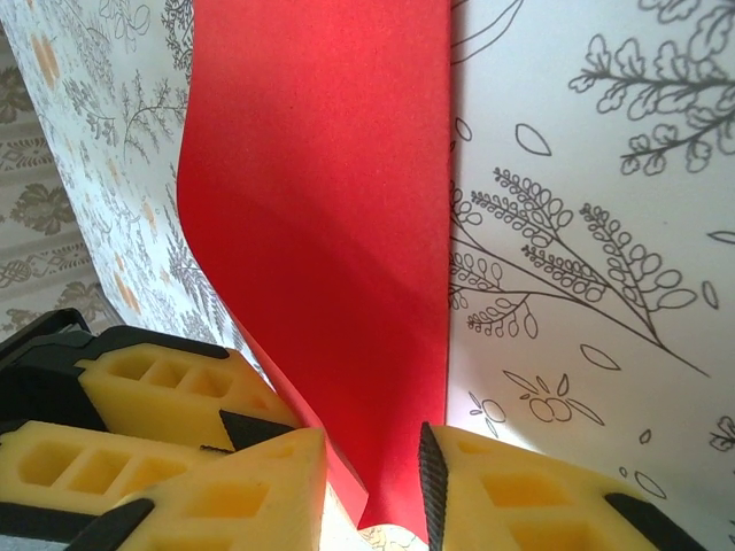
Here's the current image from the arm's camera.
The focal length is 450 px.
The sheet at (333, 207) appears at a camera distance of 11.2 cm.
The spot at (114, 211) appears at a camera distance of 33.6 cm.
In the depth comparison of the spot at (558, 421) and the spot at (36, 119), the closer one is the spot at (558, 421).
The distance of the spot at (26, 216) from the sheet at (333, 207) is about 62.2 cm.
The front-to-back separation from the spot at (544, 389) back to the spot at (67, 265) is 52.5 cm.
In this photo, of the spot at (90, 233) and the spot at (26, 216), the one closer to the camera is the spot at (90, 233).
